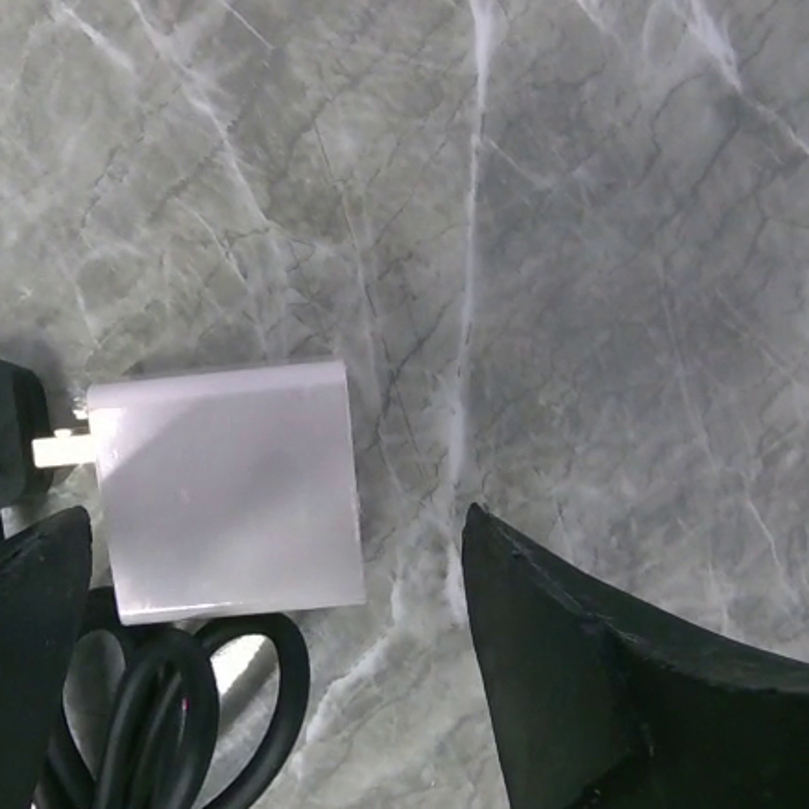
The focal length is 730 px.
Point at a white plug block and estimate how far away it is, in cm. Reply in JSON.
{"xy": [224, 470], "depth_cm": 15.3}
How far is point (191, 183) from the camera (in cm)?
17.2
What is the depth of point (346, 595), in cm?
15.8
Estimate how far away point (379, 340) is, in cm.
17.8
